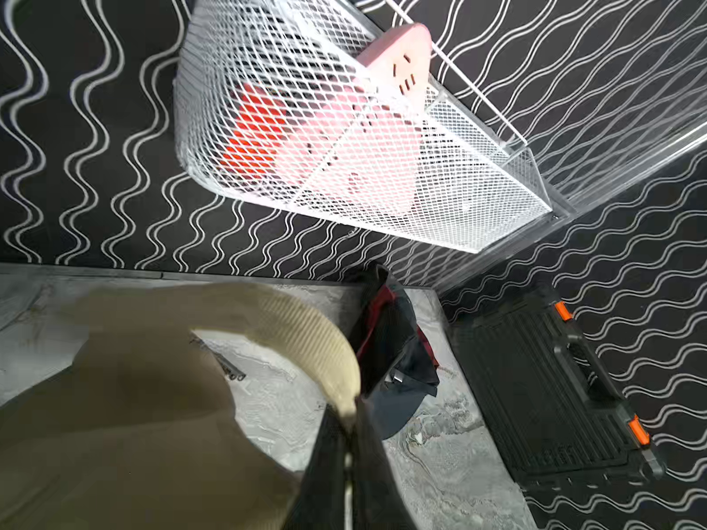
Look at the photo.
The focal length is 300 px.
Say the depth of the surface at (271, 113). Measure in cm. Just the number. 15.8
I need the actual distance from the surface at (585, 310) to the surface at (271, 113), not the on-screen one. Measure in cm. Just the number. 81.7
How far is the surface at (457, 338) from me, looking through this camera (cm)? Just the number. 79.5
How far are the surface at (579, 453) and the surface at (457, 338) from each other (cm)? Just the number. 30.7
Is the surface at (116, 245) set back farther from the camera than the surface at (585, 310)? No.
Tell me the distance between the camera and the surface at (579, 453). Measure in cm. Just the number. 61.8
Which of these is closer to the viewer: the surface at (256, 126) or the surface at (167, 53)? surface at (256, 126)
